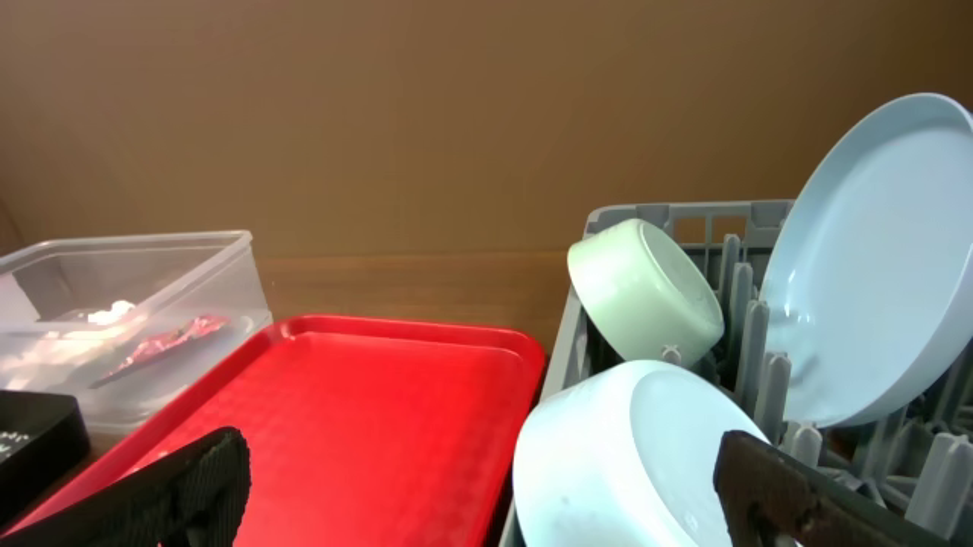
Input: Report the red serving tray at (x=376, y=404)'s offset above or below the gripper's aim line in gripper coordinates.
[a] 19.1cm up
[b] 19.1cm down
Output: b
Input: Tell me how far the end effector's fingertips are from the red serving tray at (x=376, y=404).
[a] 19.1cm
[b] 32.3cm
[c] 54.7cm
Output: b
